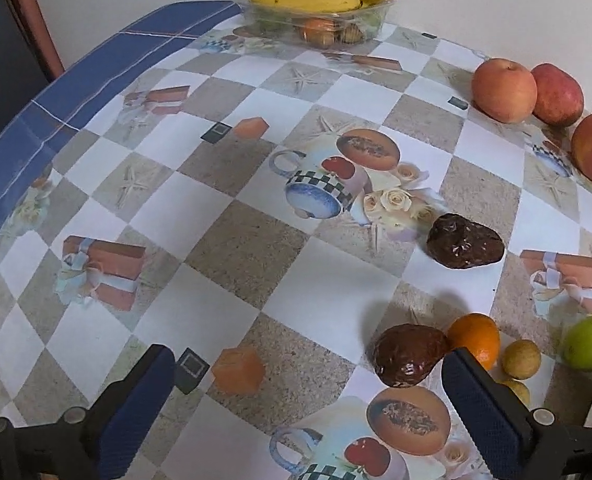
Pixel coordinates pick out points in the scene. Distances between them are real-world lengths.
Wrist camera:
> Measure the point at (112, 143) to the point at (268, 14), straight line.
247 millimetres
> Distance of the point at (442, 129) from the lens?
255 millimetres
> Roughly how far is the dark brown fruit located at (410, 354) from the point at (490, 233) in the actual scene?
103 millimetres
